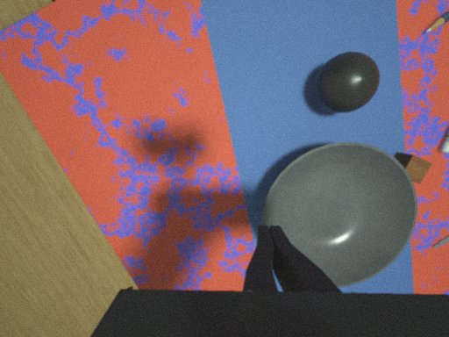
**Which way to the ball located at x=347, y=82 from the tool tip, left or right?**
right

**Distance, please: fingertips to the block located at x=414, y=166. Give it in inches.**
9.0 in

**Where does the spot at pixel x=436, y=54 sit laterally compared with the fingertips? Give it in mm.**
right: 210 mm

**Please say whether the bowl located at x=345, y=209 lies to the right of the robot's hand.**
yes

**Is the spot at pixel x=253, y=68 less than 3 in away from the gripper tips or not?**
no

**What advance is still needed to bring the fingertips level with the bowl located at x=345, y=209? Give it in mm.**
148 mm

